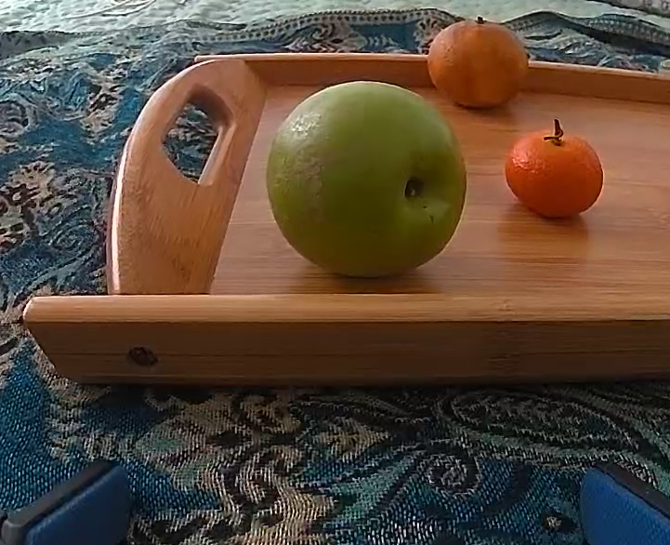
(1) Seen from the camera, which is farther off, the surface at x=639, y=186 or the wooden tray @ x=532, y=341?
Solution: The surface at x=639, y=186, it's more distant.
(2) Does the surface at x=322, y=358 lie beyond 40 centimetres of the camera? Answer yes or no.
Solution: no
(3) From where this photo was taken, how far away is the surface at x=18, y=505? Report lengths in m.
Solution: It's roughly 0.140 metres from the lens.
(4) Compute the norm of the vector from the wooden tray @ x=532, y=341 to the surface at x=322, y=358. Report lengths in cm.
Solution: Close to 5.2 centimetres.
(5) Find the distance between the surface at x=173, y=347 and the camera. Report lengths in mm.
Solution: The surface at x=173, y=347 sits about 168 millimetres away.
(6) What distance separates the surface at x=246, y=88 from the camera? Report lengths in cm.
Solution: Estimated at 34.6 centimetres.
